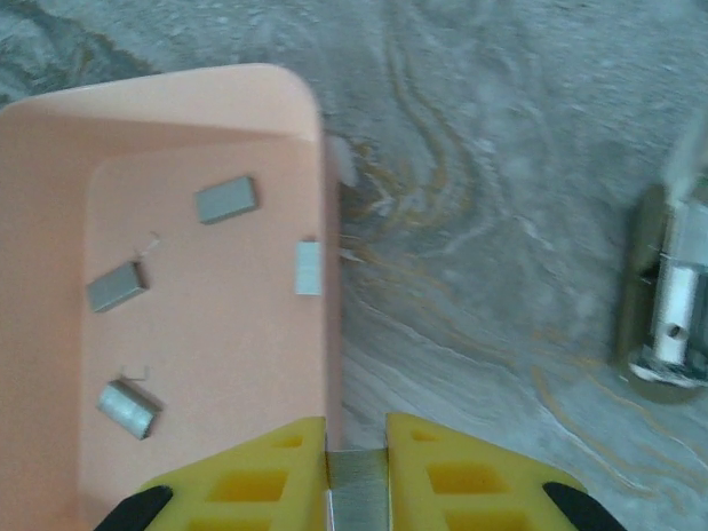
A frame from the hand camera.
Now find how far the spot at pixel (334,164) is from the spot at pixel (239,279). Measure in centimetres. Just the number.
5.9

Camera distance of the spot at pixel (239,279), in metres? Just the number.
0.177

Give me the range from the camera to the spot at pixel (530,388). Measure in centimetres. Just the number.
15.2

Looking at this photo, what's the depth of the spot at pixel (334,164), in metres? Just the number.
0.174

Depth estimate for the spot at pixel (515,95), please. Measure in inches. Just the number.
6.3

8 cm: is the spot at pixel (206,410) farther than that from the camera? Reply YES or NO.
YES

